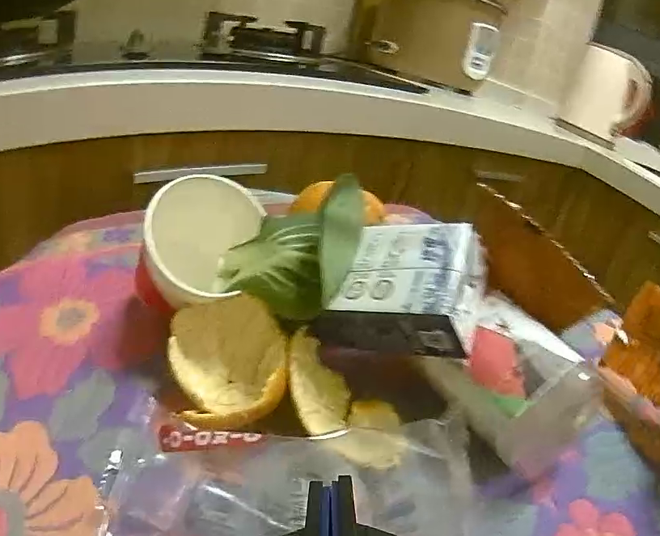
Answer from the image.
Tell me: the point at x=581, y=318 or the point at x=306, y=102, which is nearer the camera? The point at x=581, y=318
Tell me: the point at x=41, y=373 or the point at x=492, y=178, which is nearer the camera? The point at x=41, y=373
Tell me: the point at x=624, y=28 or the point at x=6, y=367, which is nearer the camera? The point at x=6, y=367
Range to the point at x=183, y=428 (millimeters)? About 223 millimetres
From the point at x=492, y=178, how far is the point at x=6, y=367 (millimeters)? About 743 millimetres
